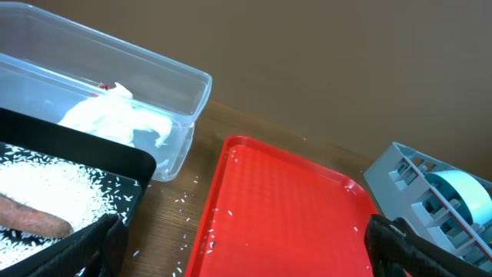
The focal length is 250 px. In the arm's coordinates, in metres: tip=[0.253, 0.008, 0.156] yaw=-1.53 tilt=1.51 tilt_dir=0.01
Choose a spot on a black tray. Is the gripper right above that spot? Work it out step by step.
Black tray: at (96, 147)
Where the gripper would land: below the image
Error right in the image ≈ -0.133 m
Error up in the image ≈ 0.180 m
Image right, in the arm's axes = (cos(yaw), sin(yaw)) = (cos(-1.53), sin(-1.53)) = (0.041, -0.999)
Image up, in the arm's axes = (-sin(yaw), cos(yaw)) = (0.999, 0.041)
Move = error right × image right + error up × image up = -0.133 × (0.041, -0.999) + 0.180 × (0.999, 0.041) = (0.174, 0.140) m
Goal = tip + move = (0.253, 0.008) + (0.174, 0.140) = (0.427, 0.148) m
Distance to move = √(0.174² + 0.140²) = 0.223 m
Lined up (within 0.02 m)? 0.223 ≥ 0.02, so no
